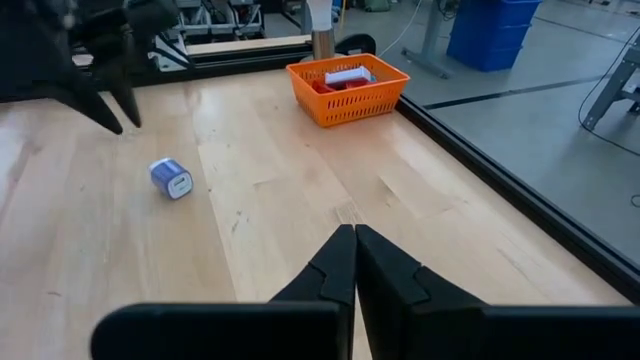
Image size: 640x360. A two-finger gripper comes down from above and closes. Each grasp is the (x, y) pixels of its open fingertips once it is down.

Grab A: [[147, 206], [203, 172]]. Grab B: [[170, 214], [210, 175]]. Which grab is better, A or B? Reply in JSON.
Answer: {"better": "A", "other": "slips"}

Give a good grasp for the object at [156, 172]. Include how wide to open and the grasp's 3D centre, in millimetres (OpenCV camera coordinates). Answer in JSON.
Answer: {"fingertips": [[142, 191], [202, 178]], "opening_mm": 60, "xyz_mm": [-158, 4, 344]}

